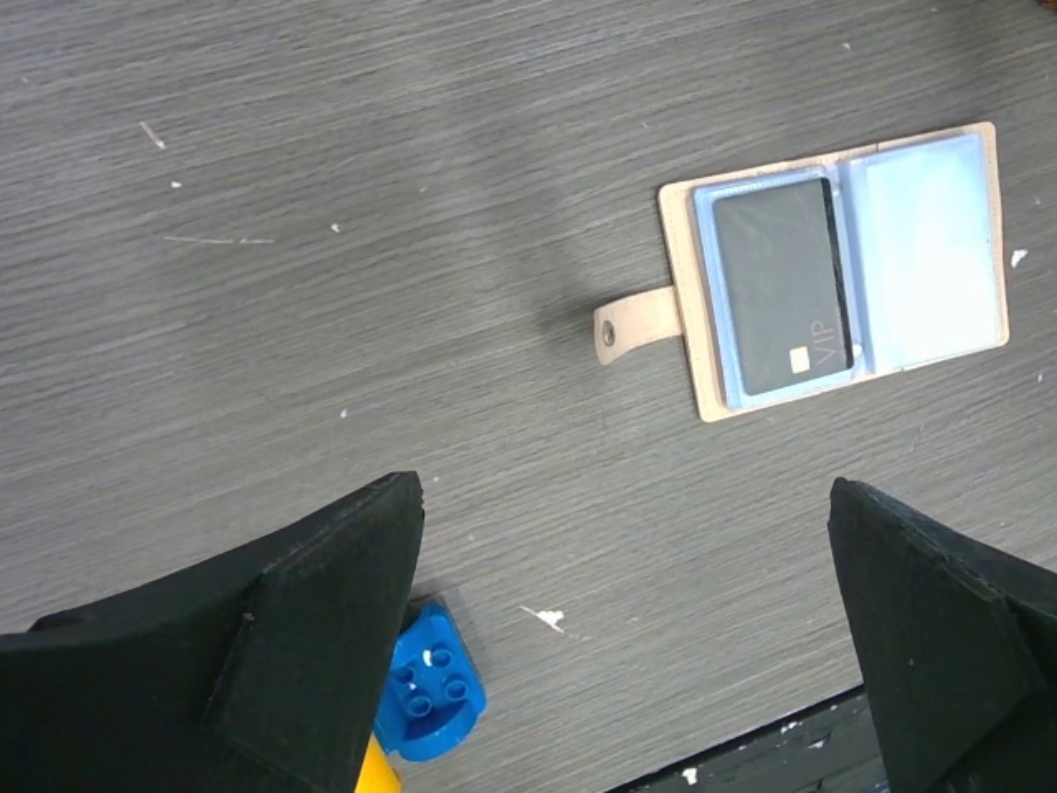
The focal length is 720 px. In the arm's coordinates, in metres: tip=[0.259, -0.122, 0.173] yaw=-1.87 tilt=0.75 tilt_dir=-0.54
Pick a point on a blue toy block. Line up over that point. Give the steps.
Blue toy block: pixel (433, 693)
Spot straight below the gripper: (543, 385)
Error right in the image ≈ -0.049 m
Error up in the image ≈ -0.126 m
Image right, in the arm's axes = (cos(yaw), sin(yaw)) = (cos(-1.87), sin(-1.87)) = (-0.295, -0.956)
Image up, in the arm's axes = (-sin(yaw), cos(yaw)) = (0.956, -0.295)
Move = error right × image right + error up × image up = -0.049 × (-0.295, -0.956) + (-0.126) × (0.956, -0.295) = (-0.106, 0.084) m
New position = tip + move = (0.259, -0.122) + (-0.106, 0.084) = (0.153, -0.038) m
Length of the move = √((-0.106)² + 0.084²) = 0.135 m
Lined up before moving (within 0.02 m)? 0.135 ≥ 0.02, so no
